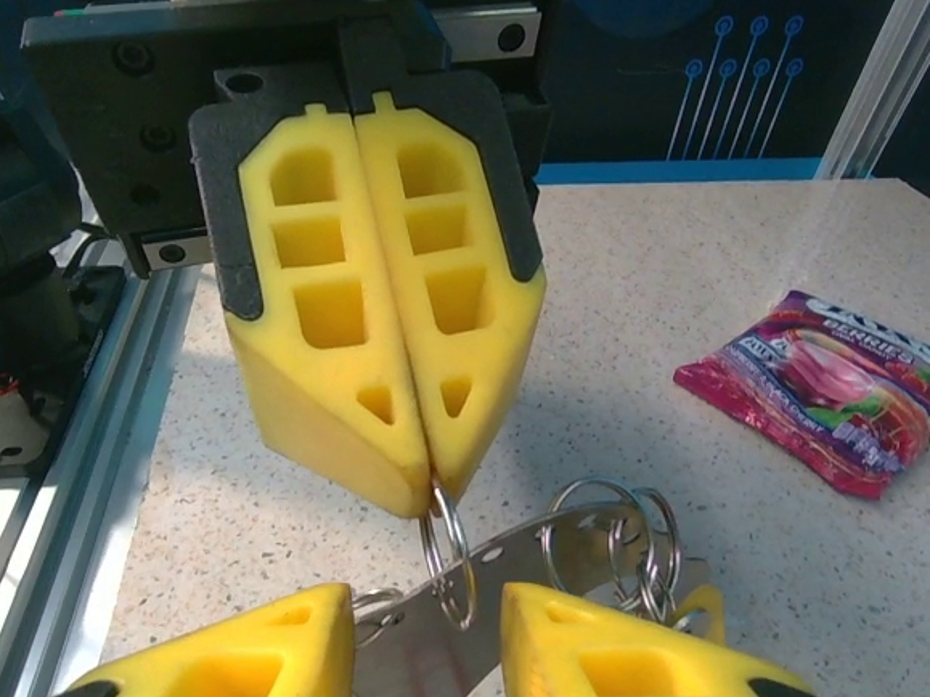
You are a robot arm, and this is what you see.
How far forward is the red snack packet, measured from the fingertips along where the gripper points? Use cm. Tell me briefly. Around 27.1 cm to go.
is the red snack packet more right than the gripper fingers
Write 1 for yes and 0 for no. 1
